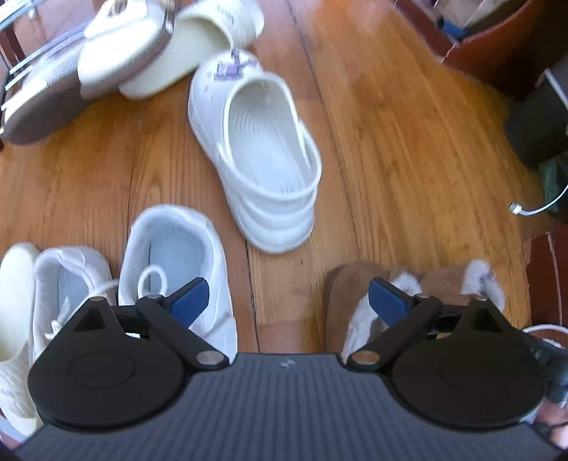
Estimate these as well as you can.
Given the purple charm at (230, 69), is the white-soled shoe at (124, 53) left or right of it in the image? Left
If a person carried the white-soled shoe at (124, 53) to the purple charm at (230, 69), would they be moving it farther from the camera or closer to the camera? Farther
If the white clog at (255, 156) had to go to where the white-soled shoe at (124, 53) is, what would the move be in the camera's left/right, up/down and forward/back directions? Left by 4.7 inches; up by 3.5 inches; back by 3.5 inches
camera frame: the location of the purple charm at (230, 69) relative to the cream slide at (198, 46), as left/right, up/down, forward/back distances? Right by 2.2 inches; down by 2.6 inches; back by 1.0 inches
